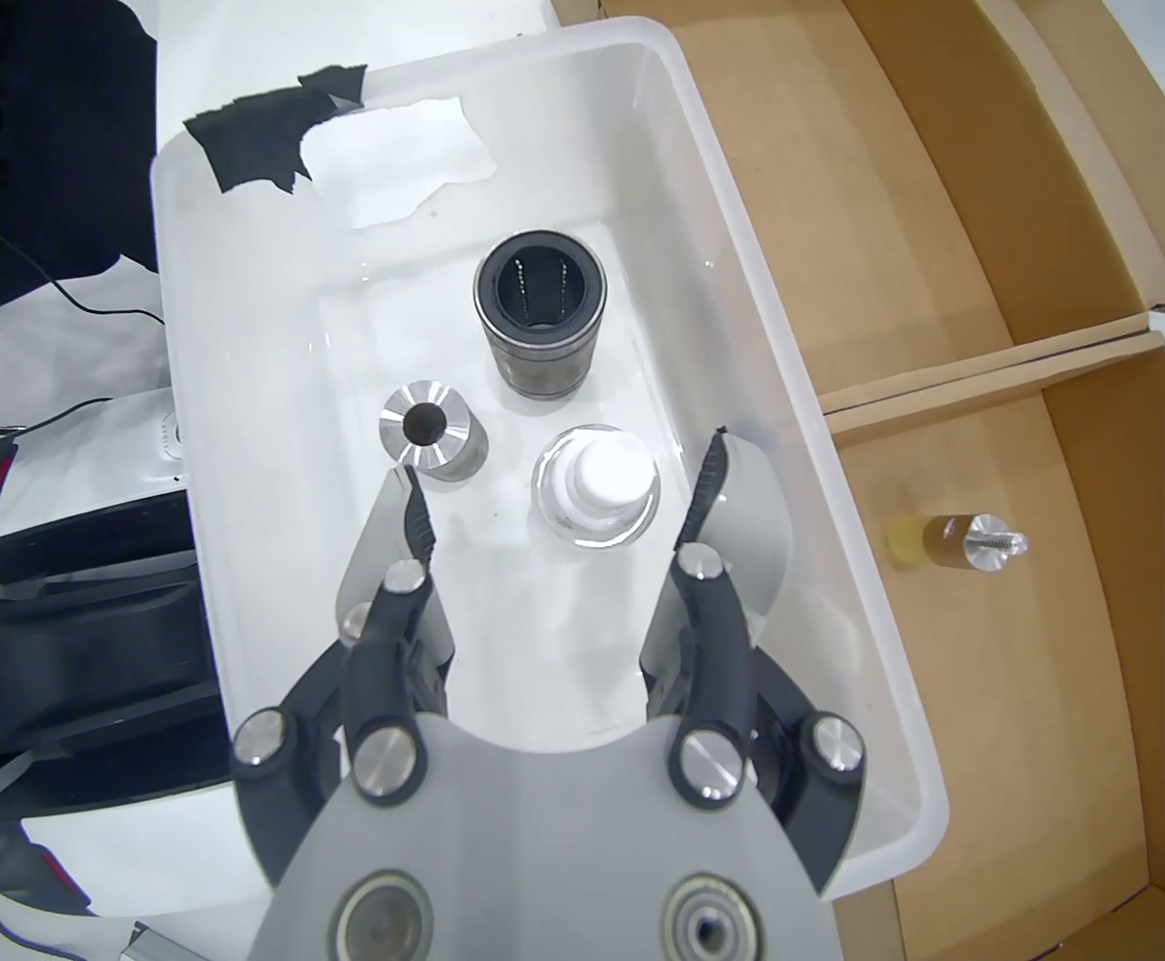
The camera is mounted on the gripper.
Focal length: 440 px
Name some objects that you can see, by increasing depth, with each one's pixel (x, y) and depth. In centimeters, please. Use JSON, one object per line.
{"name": "silver metal cylinder", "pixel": [428, 427], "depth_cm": 18.0}
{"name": "silver metal cylinder", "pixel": [540, 297], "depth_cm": 20.5}
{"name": "translucent plastic bin", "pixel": [292, 320], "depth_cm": 22.9}

